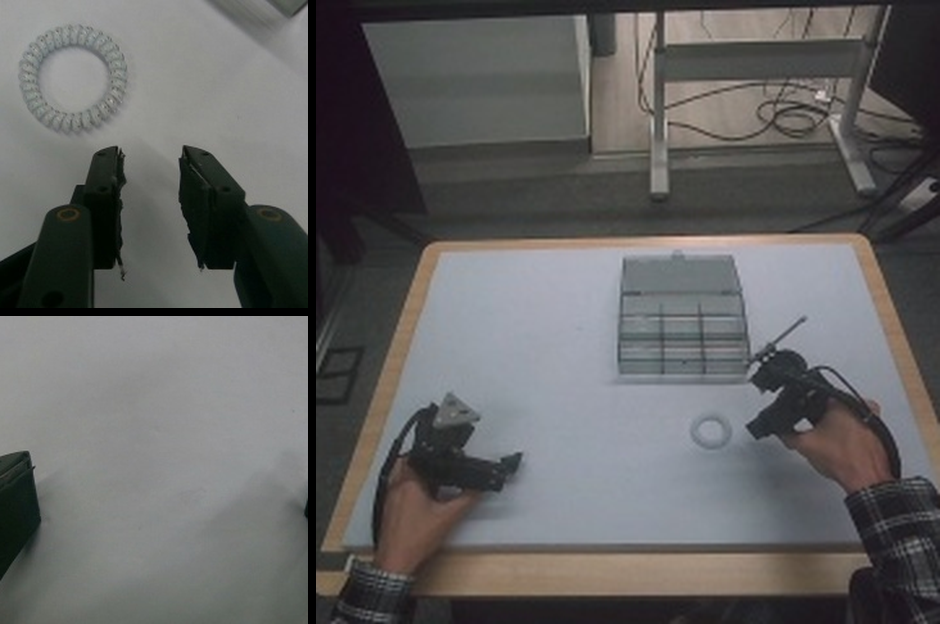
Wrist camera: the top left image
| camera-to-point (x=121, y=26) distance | 13.8 centimeters |
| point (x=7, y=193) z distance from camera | 13.5 centimeters |
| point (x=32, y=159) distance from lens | 13.5 centimeters |
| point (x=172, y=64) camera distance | 13.8 centimeters |
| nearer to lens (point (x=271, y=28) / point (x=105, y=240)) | Point (x=105, y=240) |
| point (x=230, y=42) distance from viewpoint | 13.9 centimeters |
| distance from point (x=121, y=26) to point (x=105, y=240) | 10.7 centimeters |
